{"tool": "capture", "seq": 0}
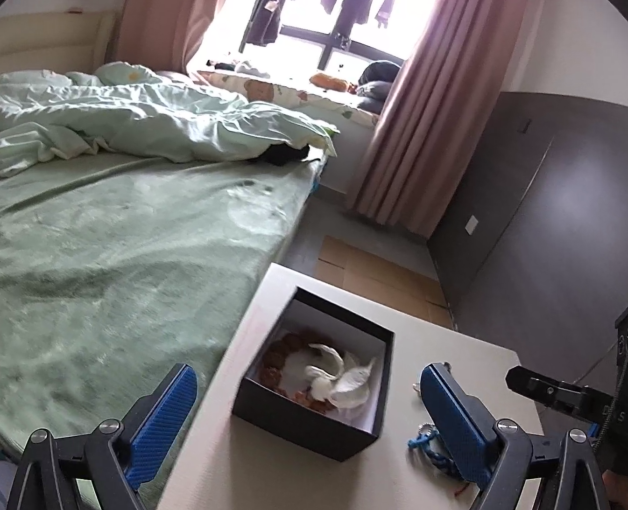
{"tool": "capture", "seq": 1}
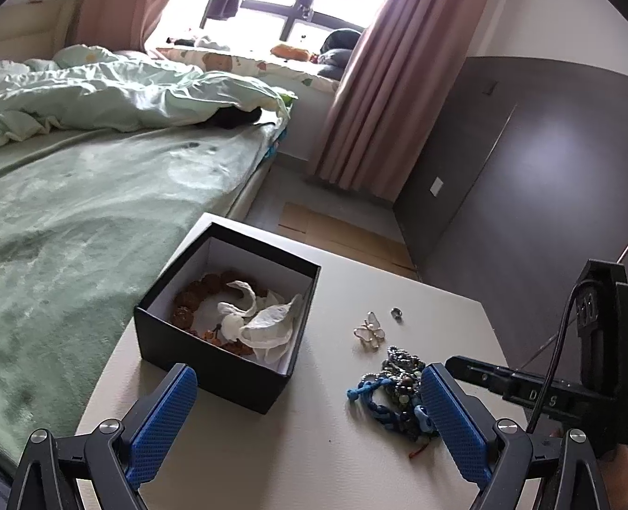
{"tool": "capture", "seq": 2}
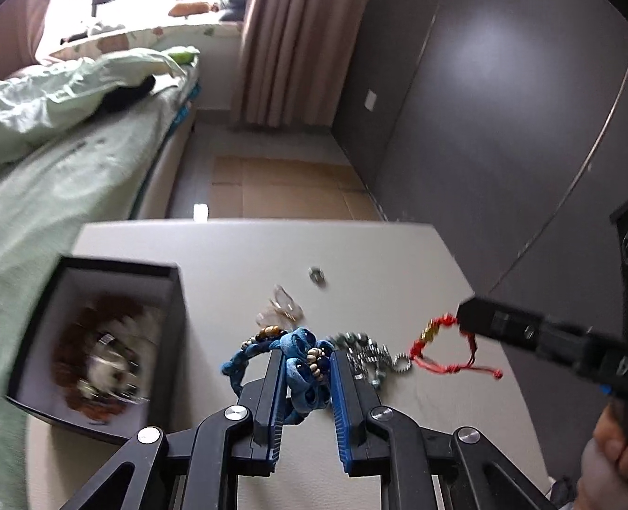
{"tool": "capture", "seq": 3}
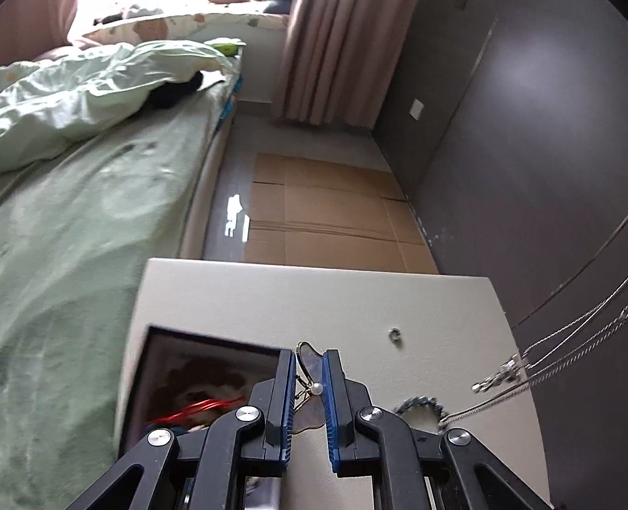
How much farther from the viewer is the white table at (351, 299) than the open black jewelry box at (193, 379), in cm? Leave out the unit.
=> 10.0
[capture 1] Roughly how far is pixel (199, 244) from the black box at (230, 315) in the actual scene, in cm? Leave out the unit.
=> 6.8
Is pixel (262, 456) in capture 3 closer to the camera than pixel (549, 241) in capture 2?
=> Yep.
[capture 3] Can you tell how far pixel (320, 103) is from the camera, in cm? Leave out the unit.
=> 138.3
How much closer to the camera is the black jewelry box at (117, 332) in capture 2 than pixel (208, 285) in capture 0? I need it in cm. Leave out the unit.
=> 14.4
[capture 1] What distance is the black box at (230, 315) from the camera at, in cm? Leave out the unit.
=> 19.4
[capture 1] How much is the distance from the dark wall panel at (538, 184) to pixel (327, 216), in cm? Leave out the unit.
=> 100.7
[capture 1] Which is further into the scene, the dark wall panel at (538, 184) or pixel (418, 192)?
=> pixel (418, 192)
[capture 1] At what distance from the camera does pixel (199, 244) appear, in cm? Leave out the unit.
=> 22.2
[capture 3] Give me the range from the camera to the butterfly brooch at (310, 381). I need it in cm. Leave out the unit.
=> 12.3
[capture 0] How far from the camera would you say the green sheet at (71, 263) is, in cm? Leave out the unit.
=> 24.6
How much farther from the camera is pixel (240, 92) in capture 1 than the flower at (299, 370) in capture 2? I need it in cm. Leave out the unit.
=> 58.3
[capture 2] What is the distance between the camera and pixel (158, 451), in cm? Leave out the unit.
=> 5.4
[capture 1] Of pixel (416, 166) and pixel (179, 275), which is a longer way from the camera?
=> pixel (416, 166)
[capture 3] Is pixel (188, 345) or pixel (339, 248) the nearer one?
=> pixel (188, 345)
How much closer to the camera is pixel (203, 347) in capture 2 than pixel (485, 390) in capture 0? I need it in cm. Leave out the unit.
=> 10.9
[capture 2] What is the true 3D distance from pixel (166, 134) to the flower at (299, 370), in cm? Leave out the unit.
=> 85.5
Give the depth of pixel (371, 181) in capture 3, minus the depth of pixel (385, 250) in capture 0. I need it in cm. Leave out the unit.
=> -26.6
